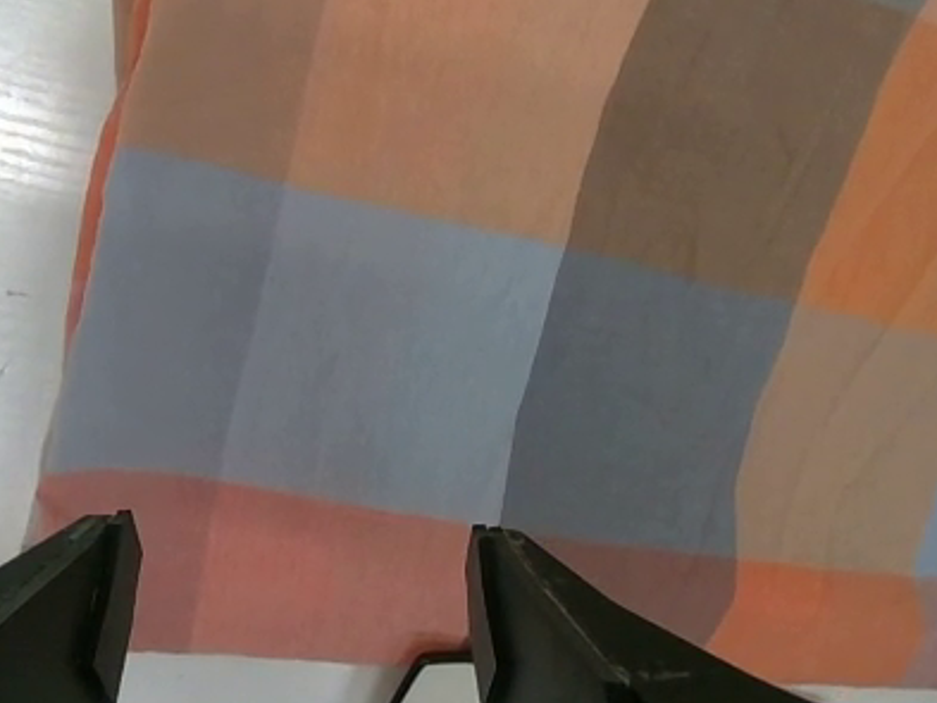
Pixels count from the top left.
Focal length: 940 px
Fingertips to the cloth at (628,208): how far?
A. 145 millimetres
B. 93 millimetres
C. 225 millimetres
C

